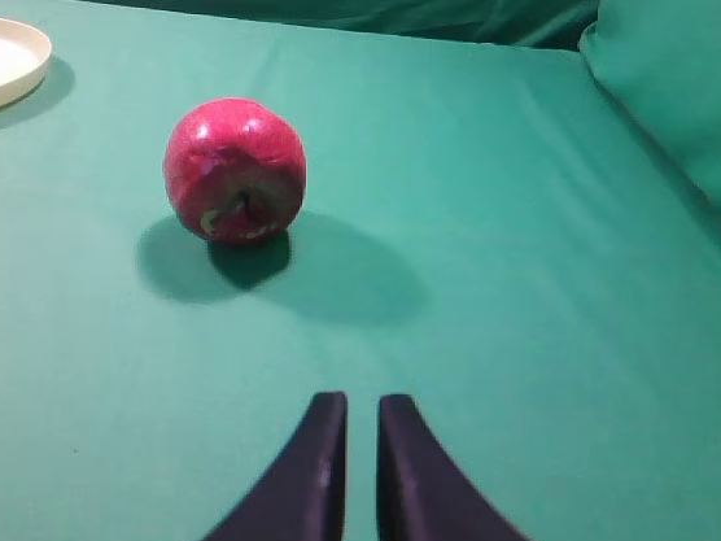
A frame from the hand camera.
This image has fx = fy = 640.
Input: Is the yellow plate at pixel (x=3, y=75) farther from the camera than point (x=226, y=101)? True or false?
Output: True.
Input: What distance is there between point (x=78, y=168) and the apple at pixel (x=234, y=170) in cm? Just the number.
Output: 15.6
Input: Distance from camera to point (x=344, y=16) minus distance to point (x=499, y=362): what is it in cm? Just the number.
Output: 36.9
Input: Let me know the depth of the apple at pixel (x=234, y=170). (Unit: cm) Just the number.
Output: 32.4
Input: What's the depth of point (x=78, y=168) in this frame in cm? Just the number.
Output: 42.1
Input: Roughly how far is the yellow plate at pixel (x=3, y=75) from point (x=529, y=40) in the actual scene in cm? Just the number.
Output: 49.9
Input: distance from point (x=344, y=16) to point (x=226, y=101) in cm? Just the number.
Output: 38.6
